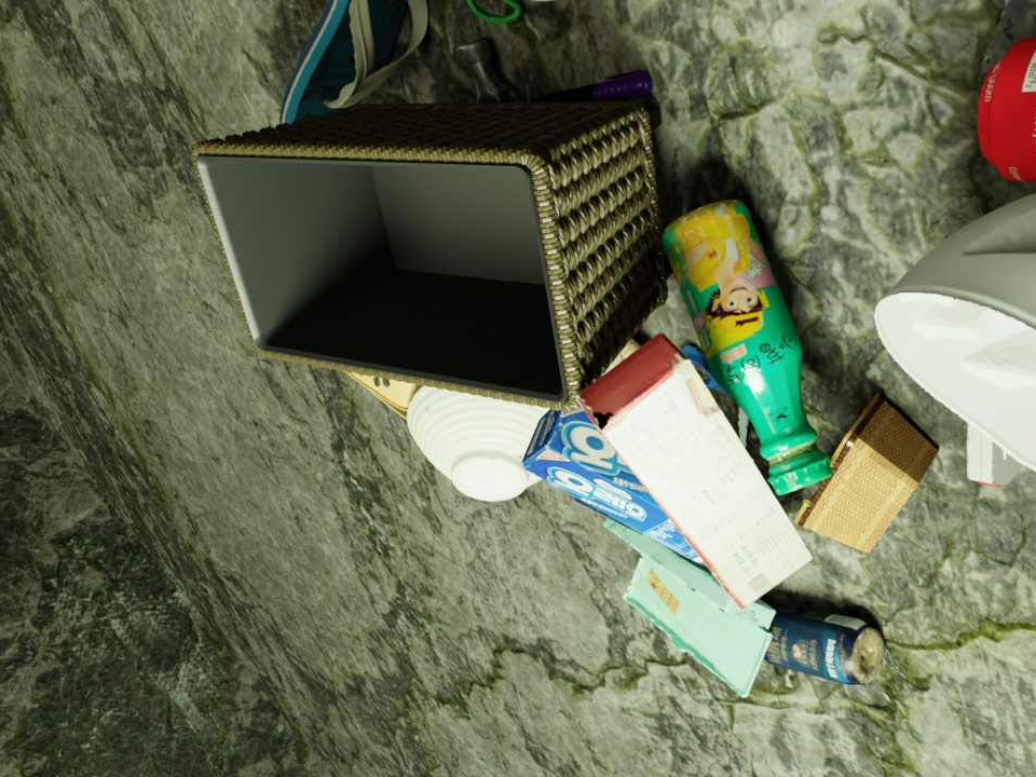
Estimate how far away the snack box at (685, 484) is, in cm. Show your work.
Endpoints: (616, 362), (776, 586)
Real size ≈ 20.0 cm
Size in the image = √((776 − 616)² + (586 − 362)²) = 275 px
Focal length ≈ 990 px
Depth = focal length × real size ÷ size in the image = 990 × 20.0 ÷ 275 = 72.0 cm
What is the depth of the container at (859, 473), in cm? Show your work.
Endpoints: (910, 418), (825, 537)
Real size ≈ 10.9 cm
Size in the image = √((910 − 825)² + (537 − 418)²) = 146 px
Depth = focal length × real size ÷ size in the image = 990 × 10.9 ÷ 146 = 73.9 cm
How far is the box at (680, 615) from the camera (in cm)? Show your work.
Endpoints: (603, 525), (771, 621)
Real size ≈ 18.0 cm
Size in the image = √((771 − 603)² + (621 − 525)²) = 193 px
Depth = focal length × real size ÷ size in the image = 990 × 18.0 ÷ 193 = 92.3 cm
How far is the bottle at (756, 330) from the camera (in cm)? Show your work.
Endpoints: (698, 207), (810, 486)
Real size ≈ 21.6 cm
Size in the image = √((810 − 698)² + (486 − 207)²) = 301 px
Depth = focal length × real size ÷ size in the image = 990 × 21.6 ÷ 301 = 71.0 cm
